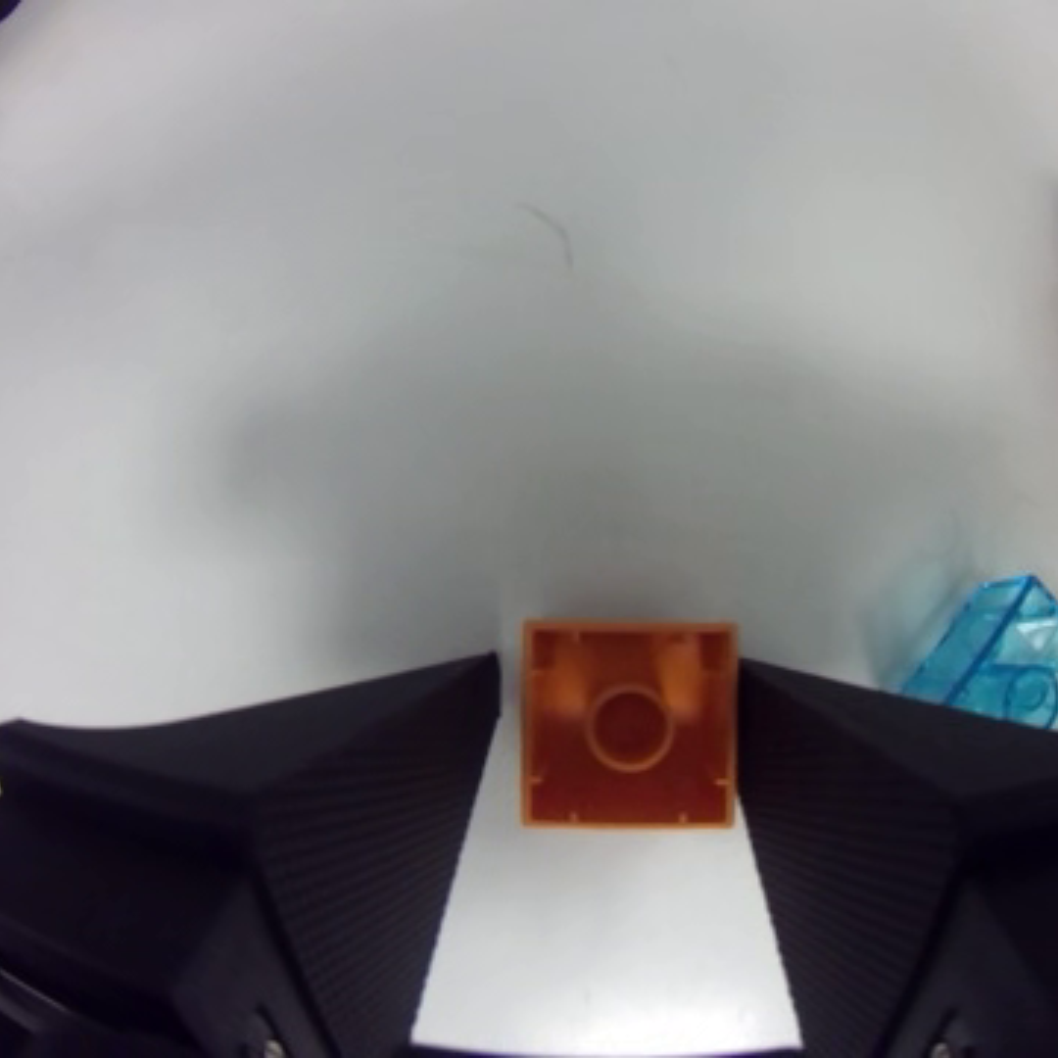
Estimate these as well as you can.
- A robot computes the horizontal offset from the translucent blue brick at (1015, 653) to the square orange brick at (630, 747) in image pixels, with x increasing rightward. Is that offset positive or negative?
- negative
- From the camera's view, which side of the square orange brick at (630, 747) should I push, left or right, to slide it away from the translucent blue brick at (1015, 653)?
- right
